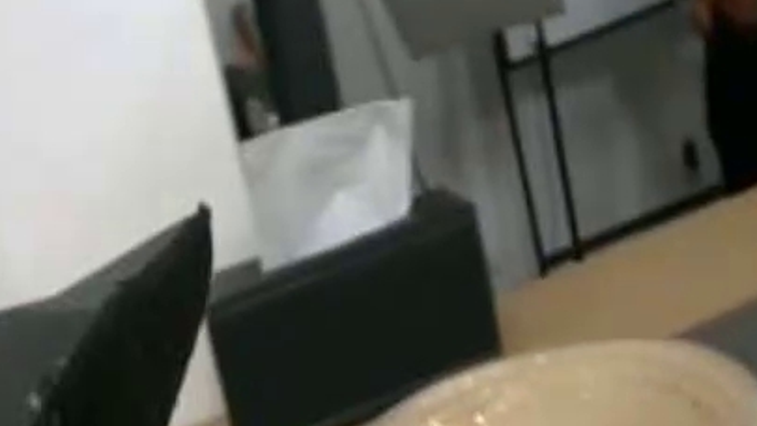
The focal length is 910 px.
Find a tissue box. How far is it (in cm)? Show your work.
Location: (342, 333)
Endpoints: (221, 377), (488, 274)
Apparent span = √((488 − 221)² + (377 − 274)²) = 286 px
Real span ≈ 19.7 cm
Distance from the camera = focal length × real span ÷ apparent span = 910 × 19.7 ÷ 286 = 62.7 cm
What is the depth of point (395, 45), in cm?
285.1
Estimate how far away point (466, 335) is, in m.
0.676
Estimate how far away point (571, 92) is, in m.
3.179
